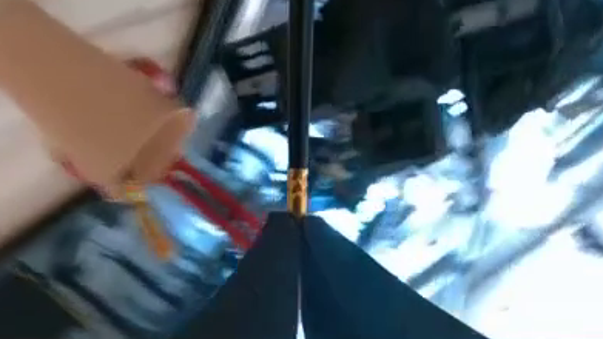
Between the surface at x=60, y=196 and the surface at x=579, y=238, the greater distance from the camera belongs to the surface at x=579, y=238.
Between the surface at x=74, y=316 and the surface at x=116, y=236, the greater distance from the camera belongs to the surface at x=116, y=236.
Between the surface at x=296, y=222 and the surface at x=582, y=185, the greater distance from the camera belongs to the surface at x=582, y=185.
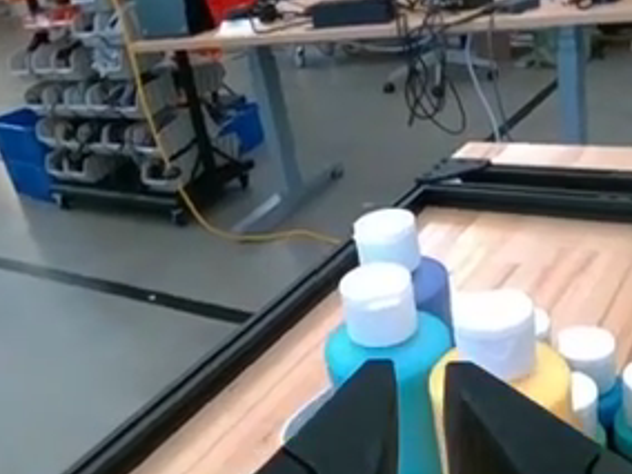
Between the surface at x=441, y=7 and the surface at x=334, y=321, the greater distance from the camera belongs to the surface at x=441, y=7.
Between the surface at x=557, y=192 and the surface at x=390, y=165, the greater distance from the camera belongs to the surface at x=390, y=165.
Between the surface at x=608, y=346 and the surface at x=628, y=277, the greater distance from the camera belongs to the surface at x=628, y=277.
